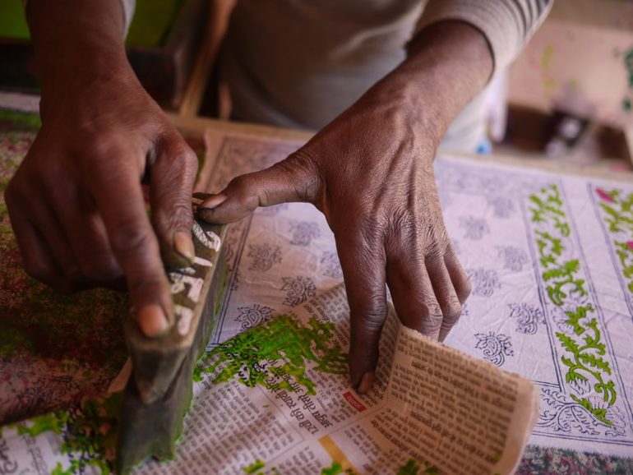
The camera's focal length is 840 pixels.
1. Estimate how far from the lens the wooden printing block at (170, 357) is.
41.6cm
